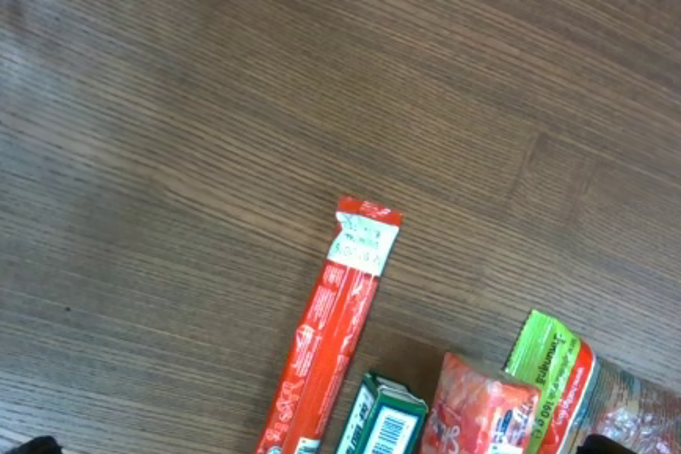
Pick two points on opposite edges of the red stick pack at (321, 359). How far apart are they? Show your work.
Real span ≈ 2.8 cm
Edge pixels: (291, 348), (346, 368)
Span in the image = √((346 - 291)² + (368 - 348)²) = 59 px
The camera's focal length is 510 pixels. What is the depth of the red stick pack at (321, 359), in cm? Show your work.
Depth = focal length × real span / span in the image = 510 × 2.8 / 59 = 24.2 cm
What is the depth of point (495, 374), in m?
0.233
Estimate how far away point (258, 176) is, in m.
0.233
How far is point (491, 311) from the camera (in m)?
0.263
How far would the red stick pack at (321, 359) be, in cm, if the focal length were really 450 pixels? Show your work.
Depth = focal length × real span / span in the image = 450 × 2.8 / 59 = 21.4 cm
